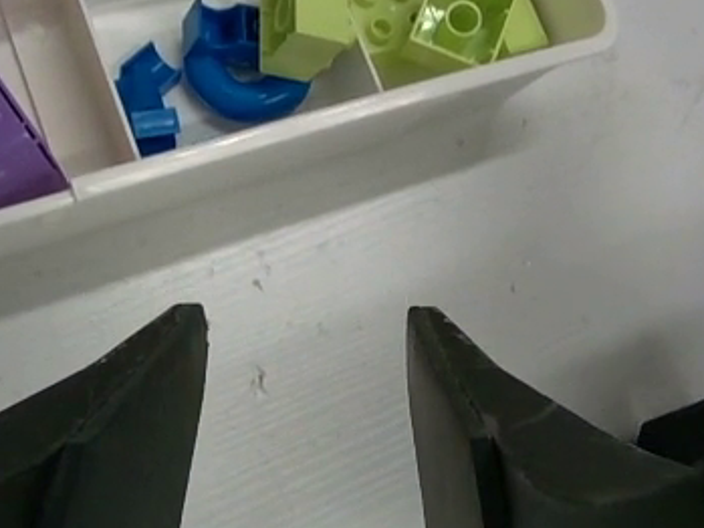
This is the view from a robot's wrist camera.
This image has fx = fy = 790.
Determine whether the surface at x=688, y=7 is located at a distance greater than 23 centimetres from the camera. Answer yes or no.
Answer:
Yes.
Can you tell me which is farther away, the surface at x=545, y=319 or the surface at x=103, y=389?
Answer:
Probably the surface at x=545, y=319.
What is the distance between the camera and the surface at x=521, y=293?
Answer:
It's roughly 31.7 centimetres from the lens.
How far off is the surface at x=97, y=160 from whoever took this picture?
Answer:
About 27.5 centimetres.
